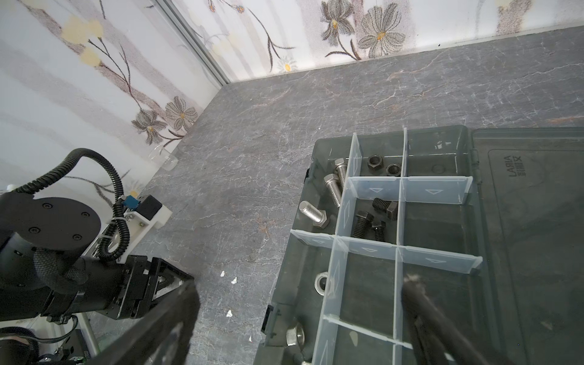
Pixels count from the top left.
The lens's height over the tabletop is 274mm.
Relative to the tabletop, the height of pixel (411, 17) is 43mm.
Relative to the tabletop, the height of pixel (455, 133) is 40mm.
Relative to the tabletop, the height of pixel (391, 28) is 32mm.
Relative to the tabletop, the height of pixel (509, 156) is 19mm.
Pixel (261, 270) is 0mm above the tabletop.
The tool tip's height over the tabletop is 178mm.
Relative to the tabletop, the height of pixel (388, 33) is 24mm.
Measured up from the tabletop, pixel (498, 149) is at 19mm.
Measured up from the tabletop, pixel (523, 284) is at 0mm.
